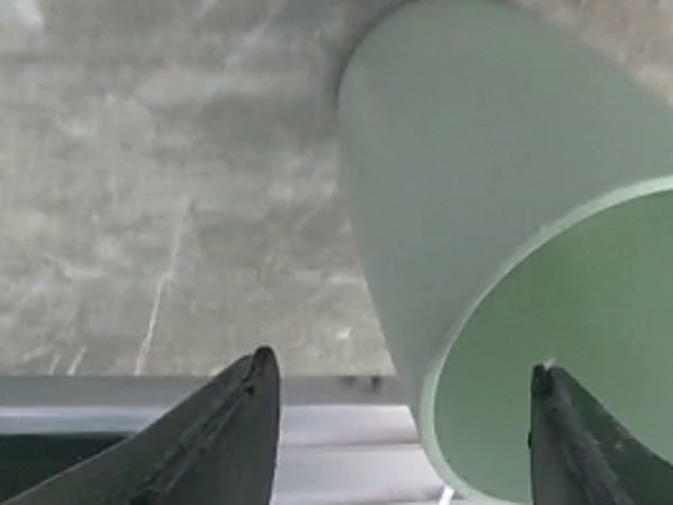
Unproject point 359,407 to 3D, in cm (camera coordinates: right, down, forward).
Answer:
(0.8, 4.9, 31.4)

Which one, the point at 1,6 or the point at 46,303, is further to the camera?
the point at 46,303

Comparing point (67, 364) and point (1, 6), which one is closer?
point (1, 6)

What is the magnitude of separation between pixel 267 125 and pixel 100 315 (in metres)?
0.069

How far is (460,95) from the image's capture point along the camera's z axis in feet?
0.623

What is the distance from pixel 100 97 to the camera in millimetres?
233

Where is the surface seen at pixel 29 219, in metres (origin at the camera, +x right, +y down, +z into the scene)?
(-0.073, -0.008, 0.247)

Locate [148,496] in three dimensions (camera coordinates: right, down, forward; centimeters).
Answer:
(-1.7, 2.2, 9.3)

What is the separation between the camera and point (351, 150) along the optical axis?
222 millimetres

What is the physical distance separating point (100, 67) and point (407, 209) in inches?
3.43

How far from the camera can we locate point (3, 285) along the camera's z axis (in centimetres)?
25.7

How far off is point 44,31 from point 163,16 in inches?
0.99

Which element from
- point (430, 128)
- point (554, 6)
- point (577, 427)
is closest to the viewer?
point (577, 427)

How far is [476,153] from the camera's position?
174 mm

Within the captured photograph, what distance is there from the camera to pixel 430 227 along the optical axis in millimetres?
172

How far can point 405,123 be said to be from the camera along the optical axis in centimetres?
19.8

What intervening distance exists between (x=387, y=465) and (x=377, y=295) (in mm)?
154

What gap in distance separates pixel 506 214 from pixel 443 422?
1.67 inches

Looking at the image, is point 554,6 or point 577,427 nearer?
point 577,427

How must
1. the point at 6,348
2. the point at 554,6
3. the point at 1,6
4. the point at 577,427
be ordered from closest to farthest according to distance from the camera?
the point at 577,427 → the point at 1,6 → the point at 554,6 → the point at 6,348

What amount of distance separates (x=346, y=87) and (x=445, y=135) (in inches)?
2.29

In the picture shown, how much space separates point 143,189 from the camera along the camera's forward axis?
0.250 meters

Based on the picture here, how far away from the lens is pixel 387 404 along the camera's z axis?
0.317 m
